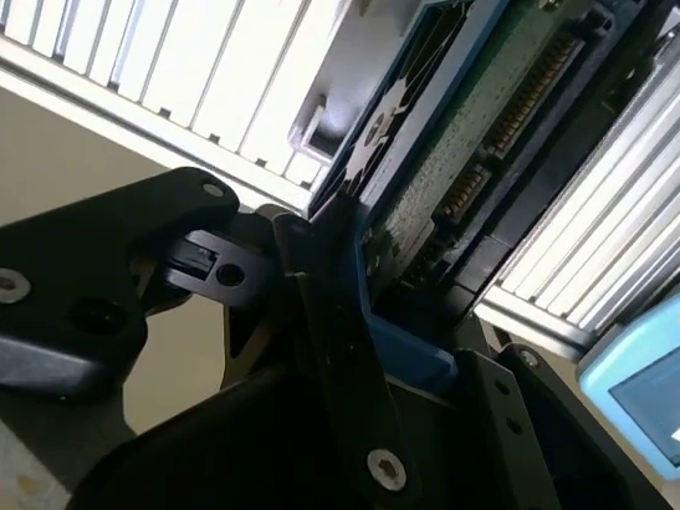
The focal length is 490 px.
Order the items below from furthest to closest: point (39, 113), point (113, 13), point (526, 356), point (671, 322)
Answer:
point (39, 113) > point (671, 322) > point (113, 13) > point (526, 356)

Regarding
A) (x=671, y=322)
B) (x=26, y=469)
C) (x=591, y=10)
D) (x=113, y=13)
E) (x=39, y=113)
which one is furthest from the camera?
(x=39, y=113)

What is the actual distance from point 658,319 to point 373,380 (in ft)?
1.438

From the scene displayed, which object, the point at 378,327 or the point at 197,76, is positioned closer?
the point at 378,327

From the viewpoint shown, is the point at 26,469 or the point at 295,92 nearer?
the point at 26,469

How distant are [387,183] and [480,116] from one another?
3.0 centimetres

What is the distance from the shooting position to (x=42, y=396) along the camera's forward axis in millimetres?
66

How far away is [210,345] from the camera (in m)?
1.510

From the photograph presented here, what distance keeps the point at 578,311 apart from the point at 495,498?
0.442 m

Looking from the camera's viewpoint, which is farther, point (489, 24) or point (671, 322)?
point (671, 322)

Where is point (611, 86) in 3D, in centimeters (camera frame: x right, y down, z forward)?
(5.5, -3.4, 9.8)

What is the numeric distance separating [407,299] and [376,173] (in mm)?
43

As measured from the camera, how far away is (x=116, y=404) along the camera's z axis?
7.1cm

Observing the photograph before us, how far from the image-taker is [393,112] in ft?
0.504

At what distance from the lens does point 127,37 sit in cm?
35.7

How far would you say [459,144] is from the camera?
112 mm

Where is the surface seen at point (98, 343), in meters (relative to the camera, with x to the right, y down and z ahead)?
(-0.033, 0.012, 0.068)

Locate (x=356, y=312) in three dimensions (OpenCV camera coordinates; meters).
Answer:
(0.003, 0.011, 0.098)

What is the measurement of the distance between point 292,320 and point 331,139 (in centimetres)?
30.6

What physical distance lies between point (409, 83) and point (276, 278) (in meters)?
0.081

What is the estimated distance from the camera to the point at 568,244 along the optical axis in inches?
16.93

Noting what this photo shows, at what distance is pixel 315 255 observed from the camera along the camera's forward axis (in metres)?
0.121

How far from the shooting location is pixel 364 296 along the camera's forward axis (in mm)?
114
